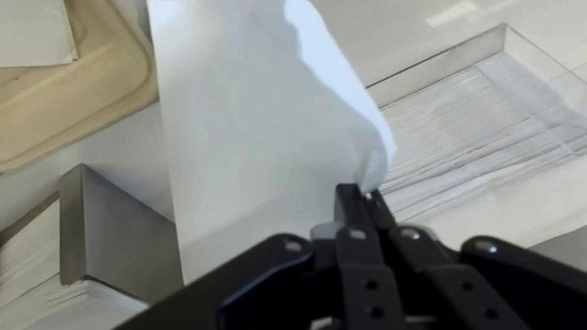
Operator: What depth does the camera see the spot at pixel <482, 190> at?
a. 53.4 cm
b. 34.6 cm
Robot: b
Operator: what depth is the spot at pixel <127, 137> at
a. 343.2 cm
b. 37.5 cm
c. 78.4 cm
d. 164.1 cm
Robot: b
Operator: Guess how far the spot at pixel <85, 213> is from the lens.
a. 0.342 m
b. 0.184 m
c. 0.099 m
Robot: a
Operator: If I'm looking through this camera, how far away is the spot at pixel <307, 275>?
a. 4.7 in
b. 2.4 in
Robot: a
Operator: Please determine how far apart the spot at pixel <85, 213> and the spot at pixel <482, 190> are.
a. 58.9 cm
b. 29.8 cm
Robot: b
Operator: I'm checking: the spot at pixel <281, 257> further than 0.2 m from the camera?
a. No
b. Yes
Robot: a
